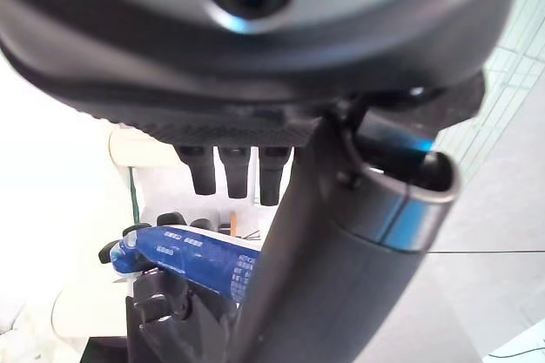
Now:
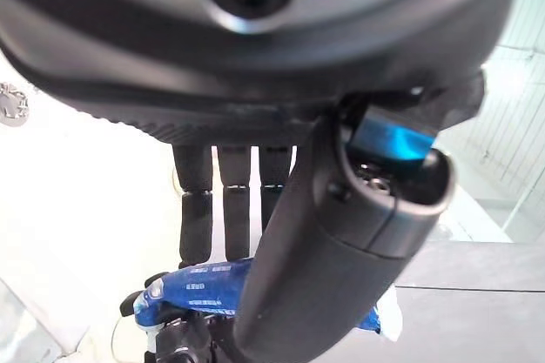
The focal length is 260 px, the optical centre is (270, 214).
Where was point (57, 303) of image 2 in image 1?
hidden
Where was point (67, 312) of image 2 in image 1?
hidden
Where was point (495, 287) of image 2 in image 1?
out of view
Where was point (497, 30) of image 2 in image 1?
on the gripper
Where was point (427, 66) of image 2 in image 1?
on the gripper
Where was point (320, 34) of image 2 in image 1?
on the gripper
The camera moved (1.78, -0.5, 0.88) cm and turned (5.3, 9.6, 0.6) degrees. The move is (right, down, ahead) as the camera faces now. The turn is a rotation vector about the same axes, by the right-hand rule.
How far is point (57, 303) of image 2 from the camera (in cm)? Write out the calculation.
In image 1: hidden, so can't triangulate
Depth by eye ≈ 65.8 cm
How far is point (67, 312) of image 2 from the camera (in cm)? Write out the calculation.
In image 1: hidden, so can't triangulate
Depth by eye ≈ 65.1 cm
